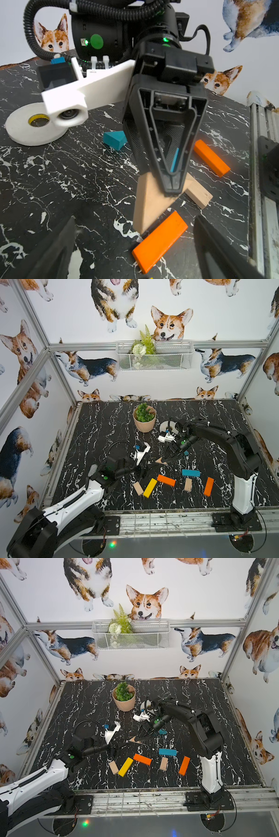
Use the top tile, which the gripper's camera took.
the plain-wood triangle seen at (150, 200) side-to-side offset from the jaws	Right 1 cm
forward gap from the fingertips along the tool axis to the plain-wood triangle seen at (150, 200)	2 cm
